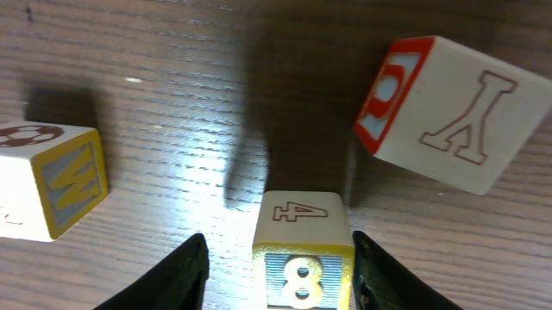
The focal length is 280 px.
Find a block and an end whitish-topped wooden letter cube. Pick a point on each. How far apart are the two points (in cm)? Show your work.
Block: at (53, 176), depth ≈ 8.5 cm
End whitish-topped wooden letter cube: at (304, 246), depth ≈ 7.6 cm
Gap in the image plane ≈ 7.8 cm
Depth gap = 8.5 - 7.6 = 0.9 cm
Total distance = sqrt(gap in the image plane^2 + depth gap^2) = sqrt(7.8^2 + 0.9^2) = 7.9 cm
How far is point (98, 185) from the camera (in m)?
0.107
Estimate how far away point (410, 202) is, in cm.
10.4
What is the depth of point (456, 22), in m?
0.082
